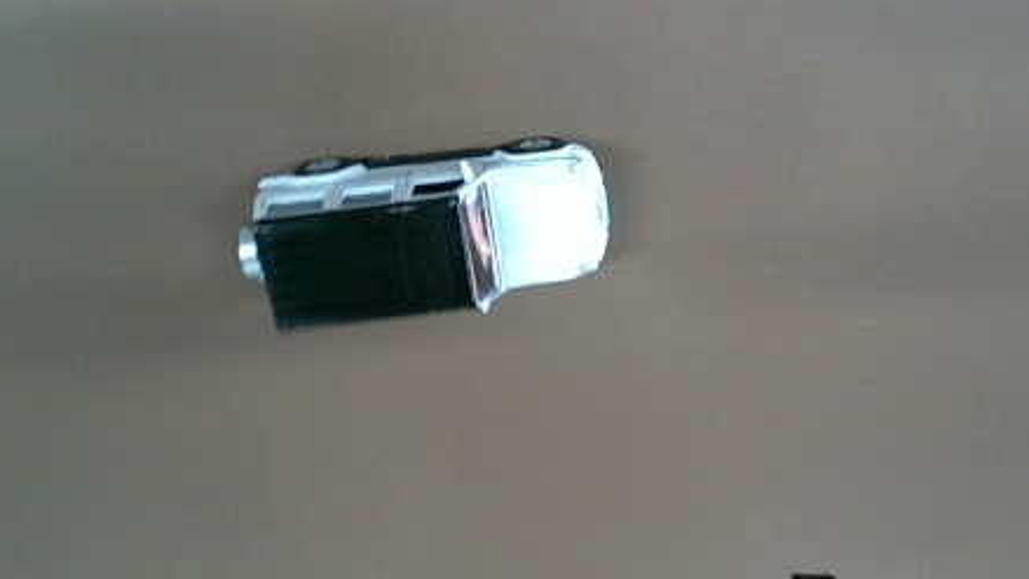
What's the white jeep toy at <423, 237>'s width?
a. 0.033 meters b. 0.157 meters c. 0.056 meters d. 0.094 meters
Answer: c.
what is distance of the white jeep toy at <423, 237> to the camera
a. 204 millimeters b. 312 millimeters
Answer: b.
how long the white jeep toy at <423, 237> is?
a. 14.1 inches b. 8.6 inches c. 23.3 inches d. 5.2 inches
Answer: d.
